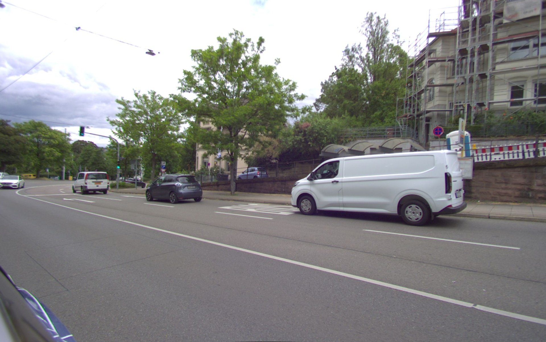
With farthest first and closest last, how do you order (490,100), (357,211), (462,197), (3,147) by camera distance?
(3,147)
(490,100)
(357,211)
(462,197)

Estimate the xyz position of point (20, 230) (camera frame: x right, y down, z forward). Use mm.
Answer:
(-6915, 1634, 7919)

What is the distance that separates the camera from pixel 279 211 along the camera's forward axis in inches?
432

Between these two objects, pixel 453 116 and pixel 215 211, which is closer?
pixel 215 211

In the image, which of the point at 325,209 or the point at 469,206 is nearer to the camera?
the point at 469,206

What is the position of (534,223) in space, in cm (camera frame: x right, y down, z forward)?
(680, 133, 726)

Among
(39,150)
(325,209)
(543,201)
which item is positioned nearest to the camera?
(325,209)

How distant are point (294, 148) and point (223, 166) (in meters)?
16.8

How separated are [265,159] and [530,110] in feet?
71.7

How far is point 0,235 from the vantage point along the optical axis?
7.25 meters

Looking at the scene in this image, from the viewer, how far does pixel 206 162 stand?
143 ft

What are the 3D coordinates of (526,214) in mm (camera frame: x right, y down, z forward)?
(7177, 1205, 7897)

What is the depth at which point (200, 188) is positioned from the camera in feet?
49.3

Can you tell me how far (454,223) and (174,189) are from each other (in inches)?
475

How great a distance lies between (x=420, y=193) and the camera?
24.3 ft

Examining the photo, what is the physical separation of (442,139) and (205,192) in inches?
679

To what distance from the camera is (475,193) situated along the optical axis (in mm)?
7104

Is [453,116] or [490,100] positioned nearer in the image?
[490,100]

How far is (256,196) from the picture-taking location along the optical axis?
17.3 meters

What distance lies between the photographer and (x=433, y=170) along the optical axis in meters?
7.31

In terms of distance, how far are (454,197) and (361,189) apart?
2359 millimetres

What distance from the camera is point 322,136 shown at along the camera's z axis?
84.0 feet

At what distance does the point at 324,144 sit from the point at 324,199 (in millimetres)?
16364
